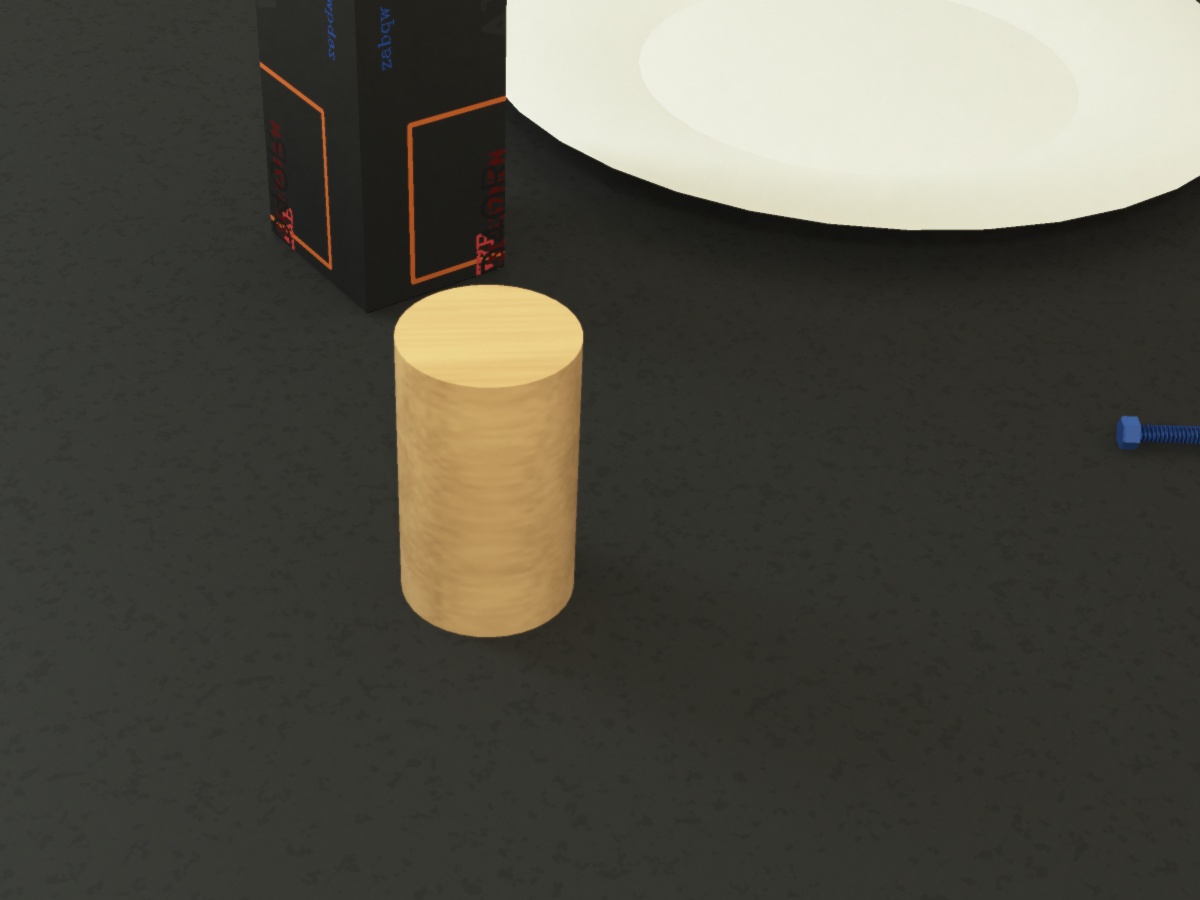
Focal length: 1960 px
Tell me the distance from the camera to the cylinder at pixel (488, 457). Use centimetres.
The cylinder at pixel (488, 457) sits about 34.4 cm away.
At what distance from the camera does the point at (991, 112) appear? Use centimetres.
That's 54.6 cm.
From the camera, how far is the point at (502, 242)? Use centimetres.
Maybe 47.1 cm.
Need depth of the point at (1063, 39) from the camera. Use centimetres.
58.4 cm, roughly.
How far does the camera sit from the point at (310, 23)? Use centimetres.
Looks like 43.1 cm.
